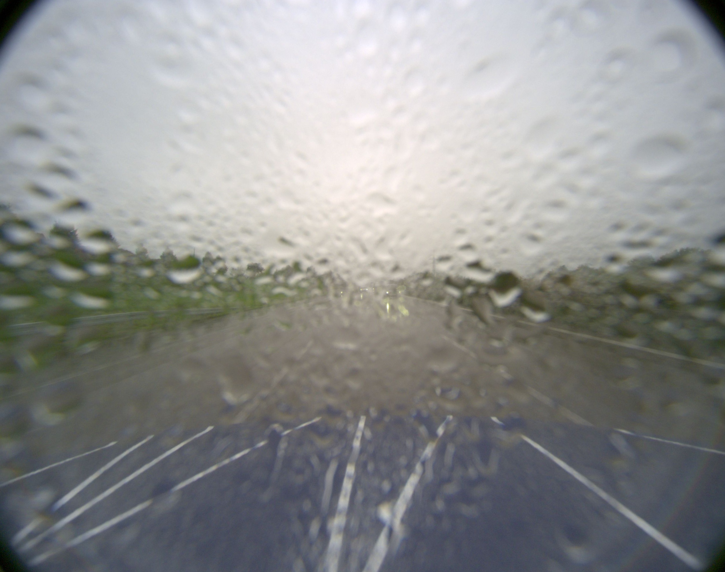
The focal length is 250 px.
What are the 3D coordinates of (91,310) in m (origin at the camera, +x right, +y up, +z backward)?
(-14.47, -1.14, -13.50)

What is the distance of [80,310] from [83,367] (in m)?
11.0

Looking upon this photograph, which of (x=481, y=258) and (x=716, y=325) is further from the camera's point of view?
(x=716, y=325)

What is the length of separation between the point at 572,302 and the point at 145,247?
177 feet

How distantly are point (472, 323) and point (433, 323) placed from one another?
1541mm

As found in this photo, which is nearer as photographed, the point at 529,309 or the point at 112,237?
the point at 529,309

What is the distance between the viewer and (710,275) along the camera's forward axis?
588cm

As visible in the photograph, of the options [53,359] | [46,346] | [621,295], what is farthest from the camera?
[46,346]

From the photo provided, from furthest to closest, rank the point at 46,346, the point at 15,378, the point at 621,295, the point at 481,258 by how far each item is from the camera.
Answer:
1. the point at 46,346
2. the point at 621,295
3. the point at 15,378
4. the point at 481,258

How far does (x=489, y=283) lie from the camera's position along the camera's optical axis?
15361 millimetres

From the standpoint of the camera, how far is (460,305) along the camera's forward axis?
17.8 meters

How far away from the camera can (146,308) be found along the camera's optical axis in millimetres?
16432

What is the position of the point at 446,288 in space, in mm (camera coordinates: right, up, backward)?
(8261, 41, -25532)

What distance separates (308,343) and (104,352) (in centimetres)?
575

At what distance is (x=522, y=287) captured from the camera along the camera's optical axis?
45.2 feet

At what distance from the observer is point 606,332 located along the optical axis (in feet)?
23.3

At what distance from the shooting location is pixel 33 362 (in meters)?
6.44

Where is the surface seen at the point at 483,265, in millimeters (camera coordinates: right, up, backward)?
(1148, 222, -2450)

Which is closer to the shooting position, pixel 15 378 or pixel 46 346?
pixel 15 378

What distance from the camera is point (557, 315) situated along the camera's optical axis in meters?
10.5

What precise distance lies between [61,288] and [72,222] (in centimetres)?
1291

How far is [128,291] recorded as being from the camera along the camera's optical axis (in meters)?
31.0

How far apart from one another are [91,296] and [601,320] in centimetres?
3538
